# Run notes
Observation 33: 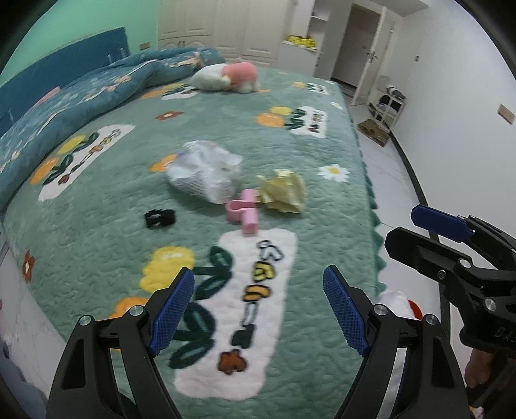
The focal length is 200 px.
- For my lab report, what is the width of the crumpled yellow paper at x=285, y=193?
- Approx. 7.7 cm
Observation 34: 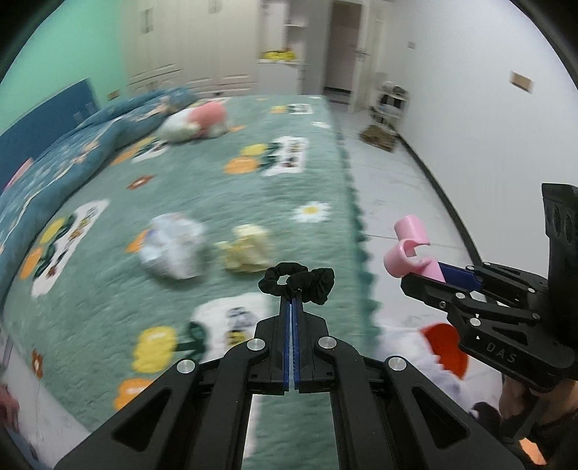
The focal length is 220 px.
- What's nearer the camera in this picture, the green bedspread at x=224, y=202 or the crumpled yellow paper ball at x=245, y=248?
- The crumpled yellow paper ball
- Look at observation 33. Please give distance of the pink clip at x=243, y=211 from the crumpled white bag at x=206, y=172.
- Approx. 7.9 cm
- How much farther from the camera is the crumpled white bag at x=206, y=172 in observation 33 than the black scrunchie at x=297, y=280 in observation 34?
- 15.8 cm
